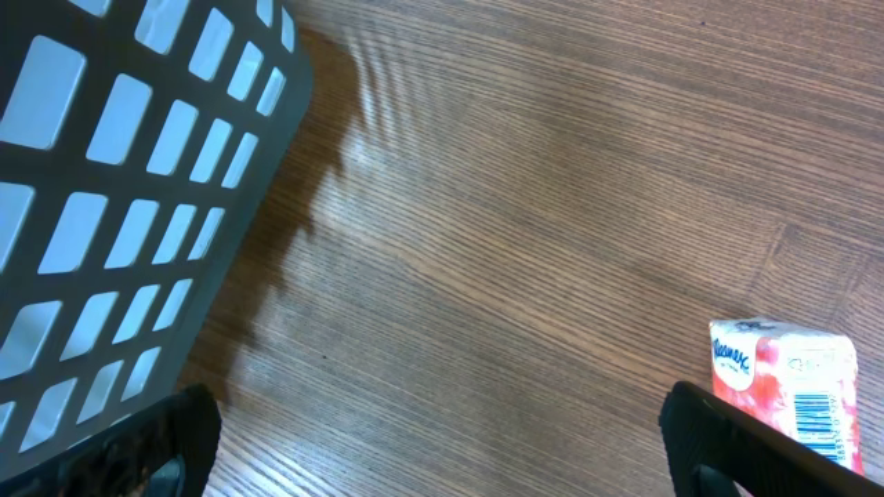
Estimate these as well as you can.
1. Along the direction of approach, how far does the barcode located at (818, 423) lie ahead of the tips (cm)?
About 4.5 centimeters
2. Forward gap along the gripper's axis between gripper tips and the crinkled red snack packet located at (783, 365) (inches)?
About 2.2 inches
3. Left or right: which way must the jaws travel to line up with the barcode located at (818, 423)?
Right
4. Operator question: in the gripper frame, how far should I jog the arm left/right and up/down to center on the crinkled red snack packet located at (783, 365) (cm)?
Right: 12.6 centimeters / down: 3.7 centimeters
